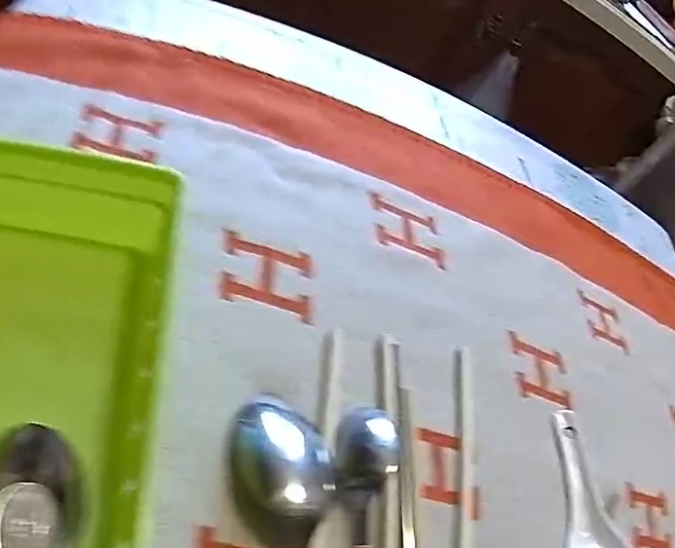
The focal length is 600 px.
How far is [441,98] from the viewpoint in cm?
52.3

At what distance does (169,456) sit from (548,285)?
29.6 cm

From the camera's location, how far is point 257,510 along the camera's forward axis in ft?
0.70

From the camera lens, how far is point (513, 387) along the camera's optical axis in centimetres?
32.6

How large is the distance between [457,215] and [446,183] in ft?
0.10

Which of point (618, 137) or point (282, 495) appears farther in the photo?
point (618, 137)

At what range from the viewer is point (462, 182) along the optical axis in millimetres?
432

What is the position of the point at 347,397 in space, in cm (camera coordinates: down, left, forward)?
(5.5, -0.5, 26.8)

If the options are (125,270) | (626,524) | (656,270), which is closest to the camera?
(125,270)

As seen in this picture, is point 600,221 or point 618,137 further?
point 618,137

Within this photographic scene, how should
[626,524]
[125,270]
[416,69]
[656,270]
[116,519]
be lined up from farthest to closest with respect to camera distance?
[416,69]
[656,270]
[626,524]
[125,270]
[116,519]

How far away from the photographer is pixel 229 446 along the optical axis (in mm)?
226

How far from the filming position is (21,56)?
1.050ft

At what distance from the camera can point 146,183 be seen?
0.24m

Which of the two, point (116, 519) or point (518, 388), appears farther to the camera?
point (518, 388)

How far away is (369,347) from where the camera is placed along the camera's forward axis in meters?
0.29

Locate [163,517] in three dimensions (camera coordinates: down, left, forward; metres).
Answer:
(0.087, 0.062, 0.196)

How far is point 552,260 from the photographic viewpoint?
1.414ft

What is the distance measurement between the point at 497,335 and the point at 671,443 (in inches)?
7.03

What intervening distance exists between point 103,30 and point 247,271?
8.60 inches

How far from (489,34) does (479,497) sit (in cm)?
85.9

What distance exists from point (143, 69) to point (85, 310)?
0.635 ft

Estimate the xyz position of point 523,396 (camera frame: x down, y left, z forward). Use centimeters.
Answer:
(6.5, -10.7, 32.5)
